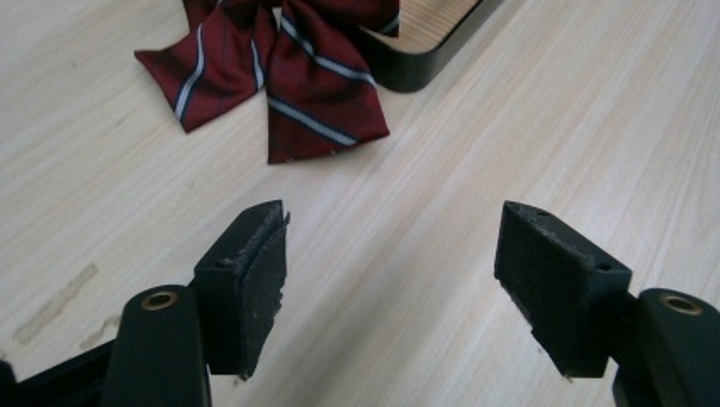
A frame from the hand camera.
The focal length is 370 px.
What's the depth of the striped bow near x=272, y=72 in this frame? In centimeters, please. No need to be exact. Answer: 20
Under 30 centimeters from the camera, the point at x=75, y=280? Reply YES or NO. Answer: YES
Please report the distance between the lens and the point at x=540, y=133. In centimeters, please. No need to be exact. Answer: 21
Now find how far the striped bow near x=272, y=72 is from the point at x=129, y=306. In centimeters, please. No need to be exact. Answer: 16
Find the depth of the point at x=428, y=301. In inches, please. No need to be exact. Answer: 6
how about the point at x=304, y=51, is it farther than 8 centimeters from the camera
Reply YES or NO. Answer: YES
